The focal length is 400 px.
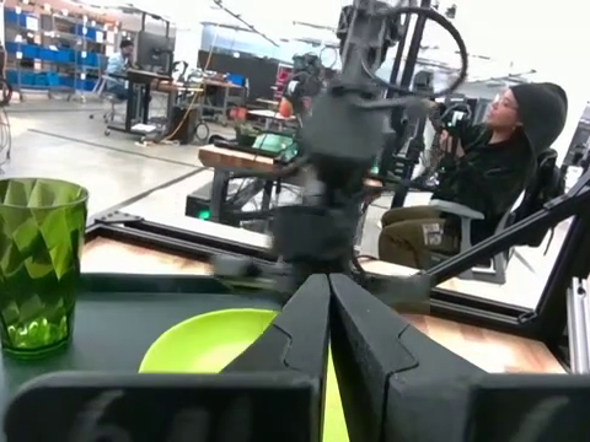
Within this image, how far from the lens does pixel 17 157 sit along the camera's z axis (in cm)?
384.7

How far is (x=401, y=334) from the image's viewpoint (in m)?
0.070

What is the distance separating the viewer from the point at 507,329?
1.985ft

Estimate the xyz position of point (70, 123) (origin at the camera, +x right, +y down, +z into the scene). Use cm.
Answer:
(-309.6, -134.9, 546.8)

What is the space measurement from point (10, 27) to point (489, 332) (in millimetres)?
5831

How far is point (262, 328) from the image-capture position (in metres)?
0.464

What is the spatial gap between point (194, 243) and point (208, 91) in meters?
5.096

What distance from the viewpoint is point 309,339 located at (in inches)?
2.67

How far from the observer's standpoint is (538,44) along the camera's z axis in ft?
13.359

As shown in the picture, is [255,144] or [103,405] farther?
[255,144]

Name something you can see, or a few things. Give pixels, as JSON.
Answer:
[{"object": "person", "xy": [502, 147]}]

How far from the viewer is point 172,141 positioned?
5587mm

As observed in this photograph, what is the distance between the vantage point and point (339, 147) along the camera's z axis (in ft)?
0.943

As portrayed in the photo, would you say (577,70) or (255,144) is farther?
(577,70)

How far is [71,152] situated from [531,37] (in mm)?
5044

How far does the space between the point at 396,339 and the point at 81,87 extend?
6.005 meters

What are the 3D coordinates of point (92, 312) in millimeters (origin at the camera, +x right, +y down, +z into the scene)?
(-238, 108, 464)
